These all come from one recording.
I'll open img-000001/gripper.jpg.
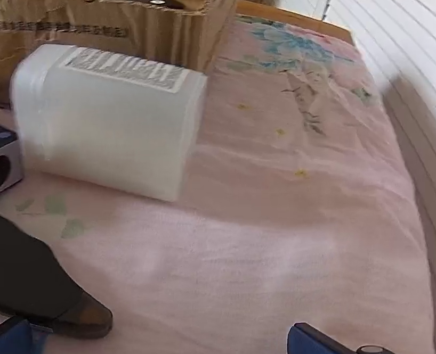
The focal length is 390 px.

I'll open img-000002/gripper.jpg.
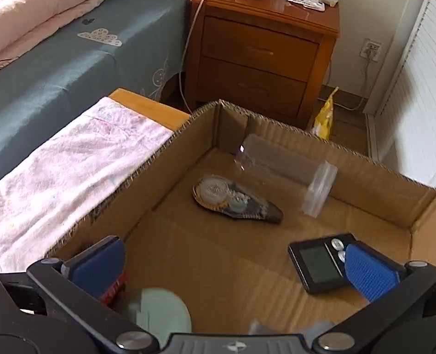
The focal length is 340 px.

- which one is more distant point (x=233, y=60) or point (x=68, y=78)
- Point (x=233, y=60) is more distant.
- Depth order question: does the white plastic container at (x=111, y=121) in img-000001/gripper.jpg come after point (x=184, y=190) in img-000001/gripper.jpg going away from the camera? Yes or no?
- No
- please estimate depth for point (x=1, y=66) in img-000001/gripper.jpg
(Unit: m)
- 0.204 metres, roughly.
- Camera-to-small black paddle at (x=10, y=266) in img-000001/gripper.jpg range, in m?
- The small black paddle at (x=10, y=266) in img-000001/gripper.jpg sits about 0.140 metres away.
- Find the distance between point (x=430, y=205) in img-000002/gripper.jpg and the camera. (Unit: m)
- 0.287 metres.
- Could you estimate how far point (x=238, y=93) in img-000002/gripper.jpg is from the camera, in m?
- Its depth is about 1.167 metres.
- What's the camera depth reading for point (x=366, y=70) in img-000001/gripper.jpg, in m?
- Roughly 0.359 metres.
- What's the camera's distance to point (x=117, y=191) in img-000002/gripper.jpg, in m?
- The camera is 0.248 metres from point (x=117, y=191) in img-000002/gripper.jpg.
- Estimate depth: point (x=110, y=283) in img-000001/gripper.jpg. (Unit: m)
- Depth: 0.157 metres.
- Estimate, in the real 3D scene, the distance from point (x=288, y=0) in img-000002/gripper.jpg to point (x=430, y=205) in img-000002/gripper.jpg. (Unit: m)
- Just about 0.963 metres.
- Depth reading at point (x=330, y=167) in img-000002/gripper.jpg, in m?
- Depth: 0.297 metres.
